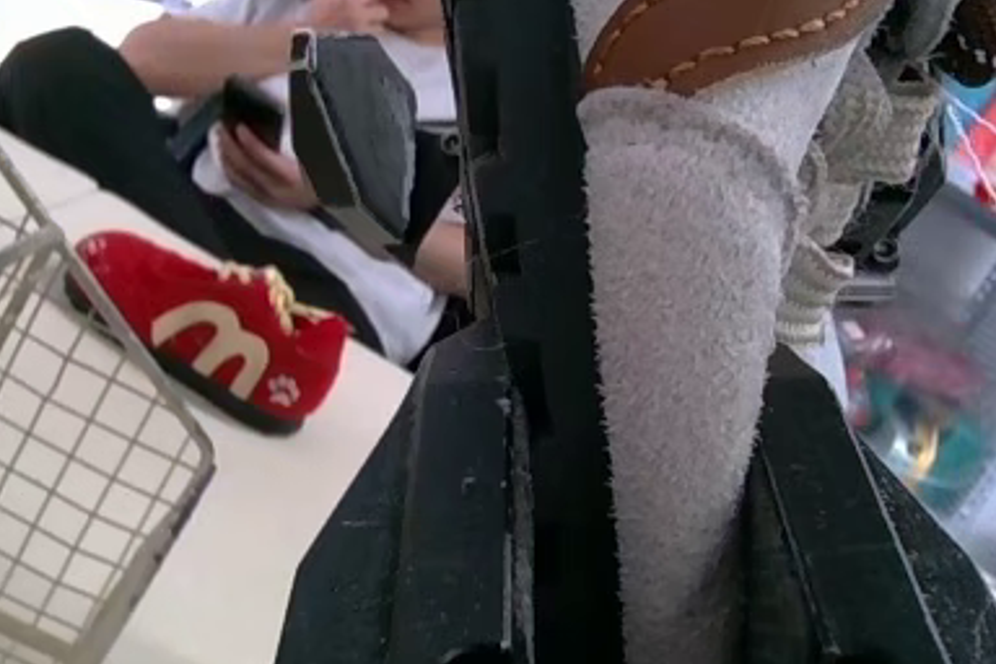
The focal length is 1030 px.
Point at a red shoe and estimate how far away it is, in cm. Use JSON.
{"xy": [229, 330], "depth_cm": 53.2}
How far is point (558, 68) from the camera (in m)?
0.081
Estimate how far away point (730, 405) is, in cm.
6.7
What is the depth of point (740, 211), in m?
0.069
